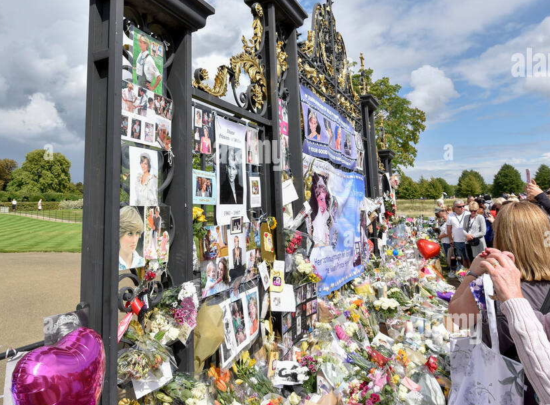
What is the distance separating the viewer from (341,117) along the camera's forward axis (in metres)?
6.09

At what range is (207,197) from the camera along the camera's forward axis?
277cm

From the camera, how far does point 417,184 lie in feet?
223

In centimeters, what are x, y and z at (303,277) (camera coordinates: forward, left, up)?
(390, -29, -80)

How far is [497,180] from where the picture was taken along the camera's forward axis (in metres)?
73.9

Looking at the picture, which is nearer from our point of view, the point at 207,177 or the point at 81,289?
the point at 81,289

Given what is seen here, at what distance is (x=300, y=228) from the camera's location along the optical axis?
4205 millimetres

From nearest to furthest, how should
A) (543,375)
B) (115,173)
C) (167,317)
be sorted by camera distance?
(543,375)
(115,173)
(167,317)

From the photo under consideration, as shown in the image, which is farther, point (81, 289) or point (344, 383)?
point (344, 383)

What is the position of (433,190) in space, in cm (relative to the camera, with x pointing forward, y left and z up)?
(7068, -3025, 260)

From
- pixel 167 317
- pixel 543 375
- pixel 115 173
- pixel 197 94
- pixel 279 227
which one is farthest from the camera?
pixel 279 227

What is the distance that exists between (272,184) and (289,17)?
1.98m

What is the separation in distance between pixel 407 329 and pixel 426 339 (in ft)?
1.25

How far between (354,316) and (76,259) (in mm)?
10541

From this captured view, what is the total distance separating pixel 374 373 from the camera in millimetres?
2725

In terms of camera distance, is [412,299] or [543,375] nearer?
[543,375]

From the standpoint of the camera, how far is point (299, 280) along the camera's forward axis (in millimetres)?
3890

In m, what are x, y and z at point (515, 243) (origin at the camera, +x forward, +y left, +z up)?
(2.26, -1.44, -0.24)

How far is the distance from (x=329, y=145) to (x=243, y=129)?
7.65 feet

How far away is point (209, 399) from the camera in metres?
2.21

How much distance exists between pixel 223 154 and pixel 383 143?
1107 centimetres

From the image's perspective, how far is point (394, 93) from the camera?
65.6ft

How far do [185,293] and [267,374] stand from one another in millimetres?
1451
